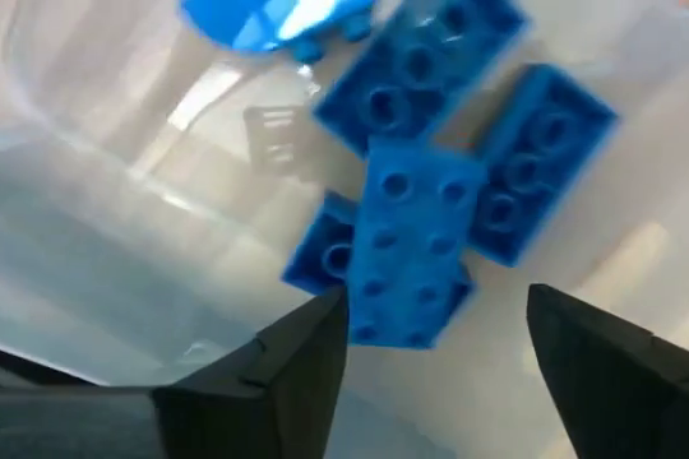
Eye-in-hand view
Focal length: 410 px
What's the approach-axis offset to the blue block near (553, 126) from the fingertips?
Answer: Approx. 4.2 centimeters.
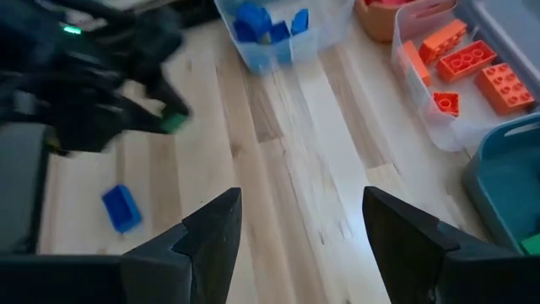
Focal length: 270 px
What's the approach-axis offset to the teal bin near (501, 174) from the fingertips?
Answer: Approx. 20.6 centimeters.
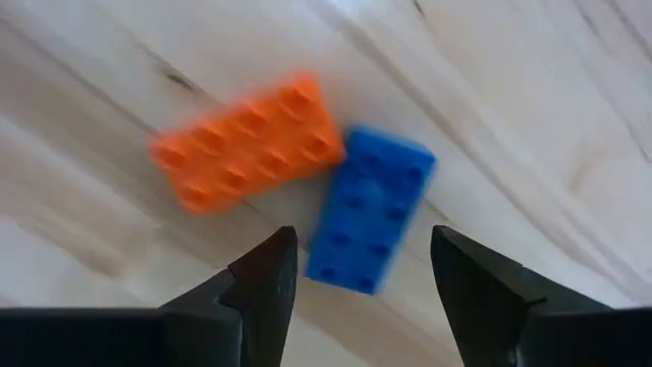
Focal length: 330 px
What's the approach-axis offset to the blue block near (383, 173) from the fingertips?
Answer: Approx. 2.0 centimeters.
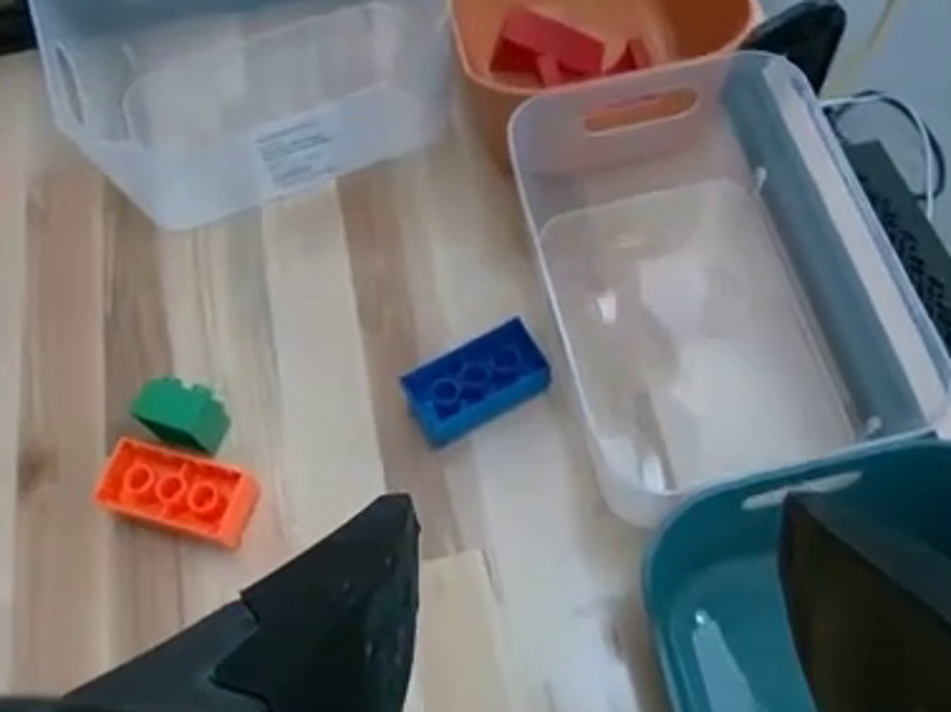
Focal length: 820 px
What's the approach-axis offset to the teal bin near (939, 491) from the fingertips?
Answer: Approx. 18.9 centimeters.
